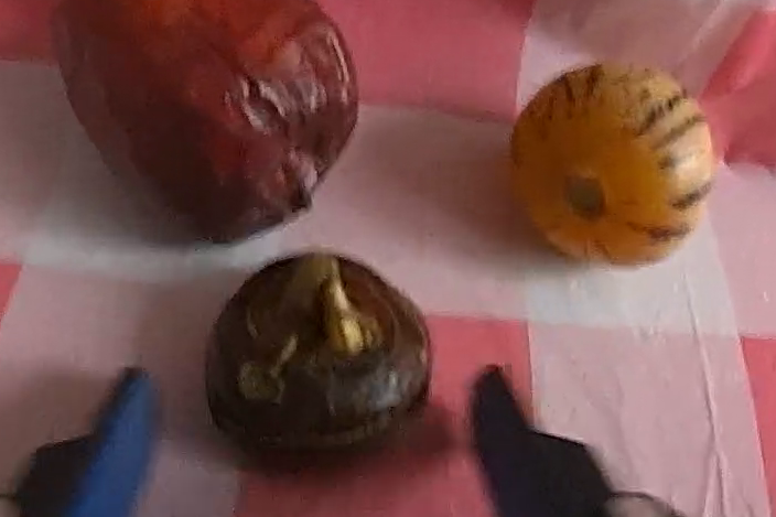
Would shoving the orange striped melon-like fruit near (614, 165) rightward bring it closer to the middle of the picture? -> no
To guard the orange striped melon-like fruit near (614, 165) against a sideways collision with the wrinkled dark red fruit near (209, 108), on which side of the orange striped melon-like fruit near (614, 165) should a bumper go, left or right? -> left
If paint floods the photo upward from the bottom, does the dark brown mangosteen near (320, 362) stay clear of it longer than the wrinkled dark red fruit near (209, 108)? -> no
